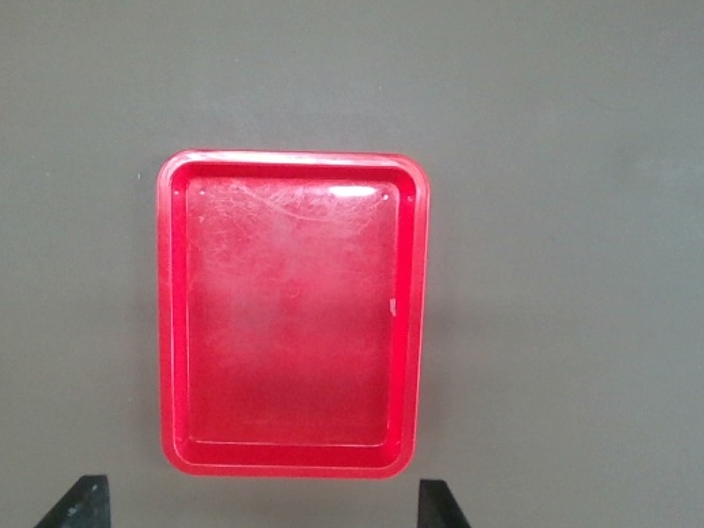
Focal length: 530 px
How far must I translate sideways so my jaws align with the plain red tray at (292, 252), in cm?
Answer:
0.3 centimetres right
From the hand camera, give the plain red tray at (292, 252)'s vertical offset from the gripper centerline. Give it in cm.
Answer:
6.3 centimetres up
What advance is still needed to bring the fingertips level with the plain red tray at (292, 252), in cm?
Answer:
~39.5 centimetres
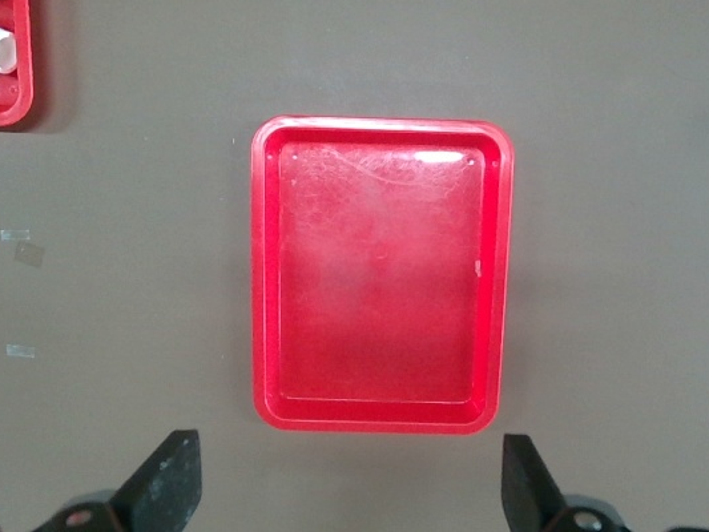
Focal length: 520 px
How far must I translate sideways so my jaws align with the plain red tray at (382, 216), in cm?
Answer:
0.6 centimetres right
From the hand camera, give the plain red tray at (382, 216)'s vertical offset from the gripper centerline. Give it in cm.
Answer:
5.8 centimetres up
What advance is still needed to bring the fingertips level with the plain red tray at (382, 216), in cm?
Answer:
~40.3 centimetres
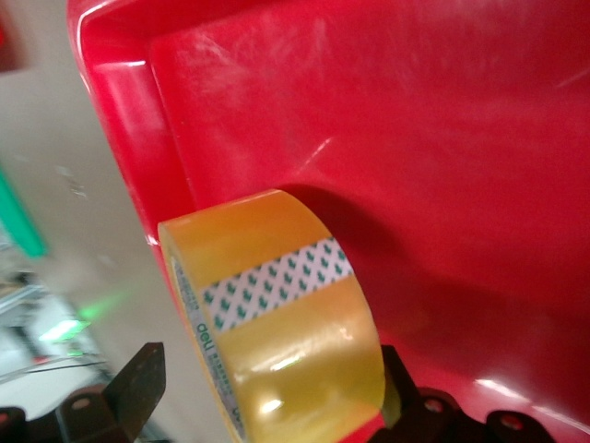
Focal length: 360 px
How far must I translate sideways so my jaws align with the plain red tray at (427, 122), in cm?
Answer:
5.1 centimetres right
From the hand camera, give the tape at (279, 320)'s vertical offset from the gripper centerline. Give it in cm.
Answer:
3.7 centimetres up
